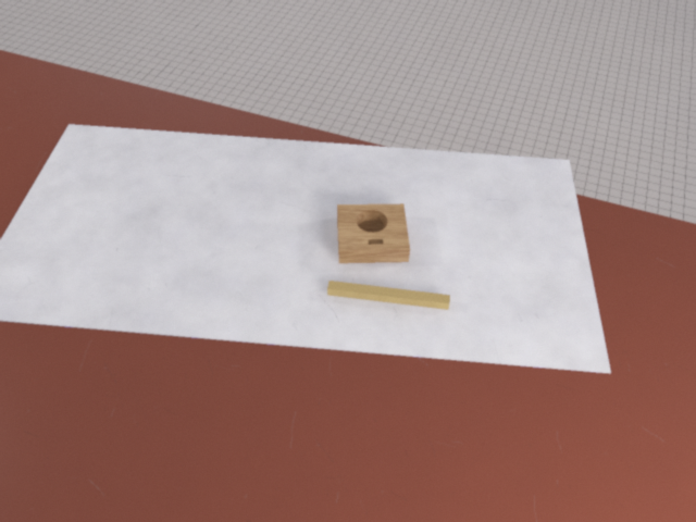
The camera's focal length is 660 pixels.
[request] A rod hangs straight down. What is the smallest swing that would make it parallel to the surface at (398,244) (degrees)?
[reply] 87 degrees
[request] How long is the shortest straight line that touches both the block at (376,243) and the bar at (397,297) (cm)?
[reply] 3.4 cm
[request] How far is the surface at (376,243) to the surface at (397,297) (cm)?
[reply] 7.5 cm
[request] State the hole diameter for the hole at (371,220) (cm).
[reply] 3.6 cm
